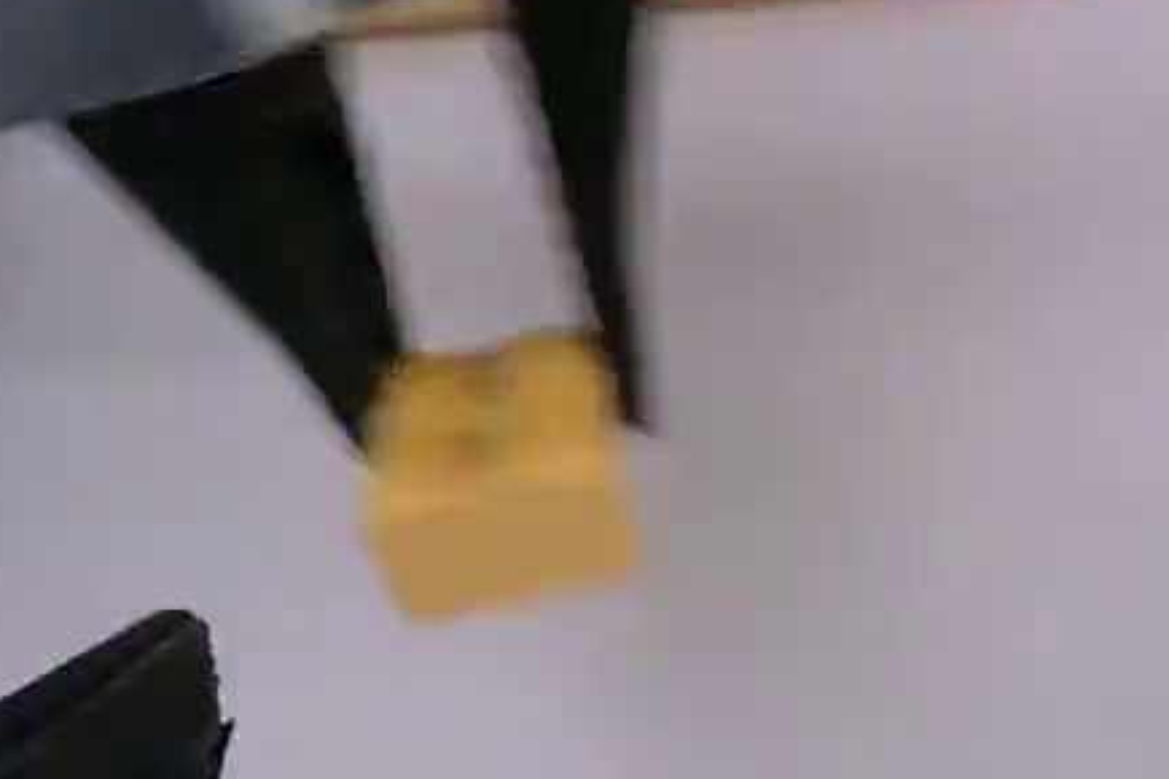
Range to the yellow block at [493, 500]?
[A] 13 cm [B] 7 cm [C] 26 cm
A
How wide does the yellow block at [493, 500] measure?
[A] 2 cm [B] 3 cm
B
